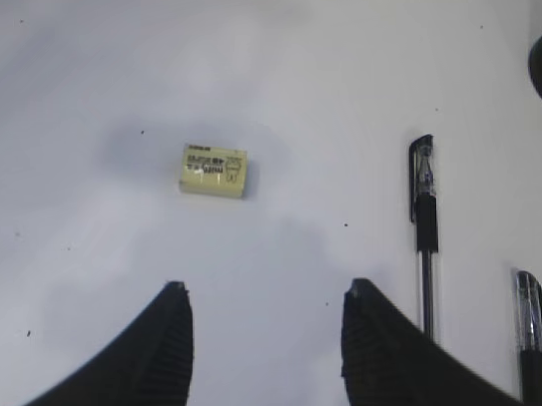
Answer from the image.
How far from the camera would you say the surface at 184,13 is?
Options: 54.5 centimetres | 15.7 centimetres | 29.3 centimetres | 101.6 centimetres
29.3 centimetres
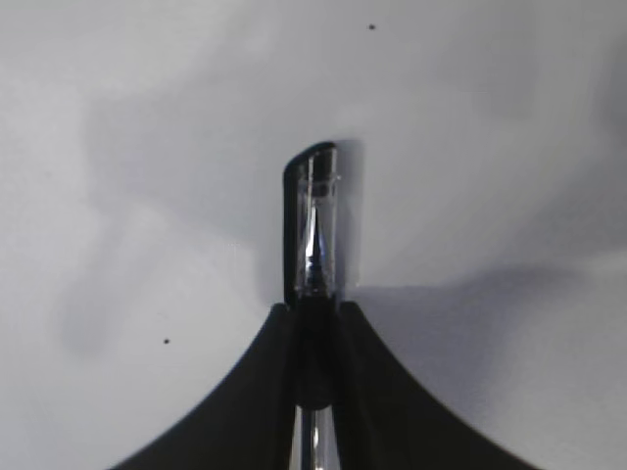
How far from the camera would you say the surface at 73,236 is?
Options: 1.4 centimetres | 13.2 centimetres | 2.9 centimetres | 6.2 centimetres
13.2 centimetres
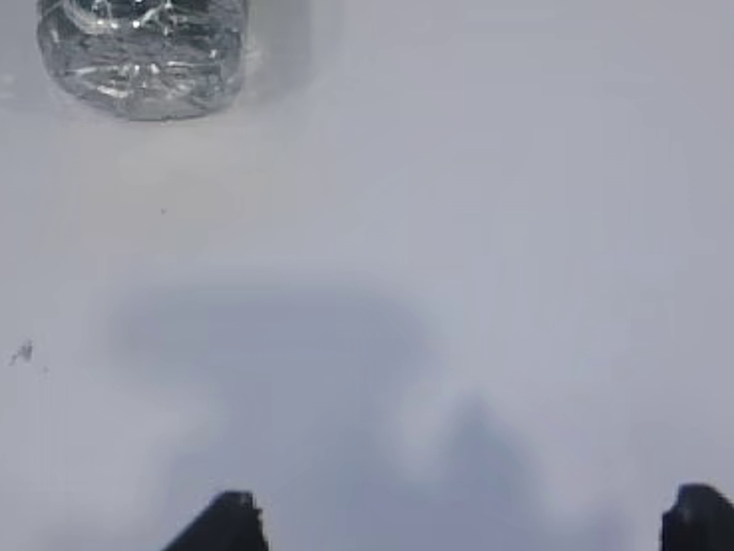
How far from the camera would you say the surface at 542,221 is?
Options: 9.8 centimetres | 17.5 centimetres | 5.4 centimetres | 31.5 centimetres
31.5 centimetres
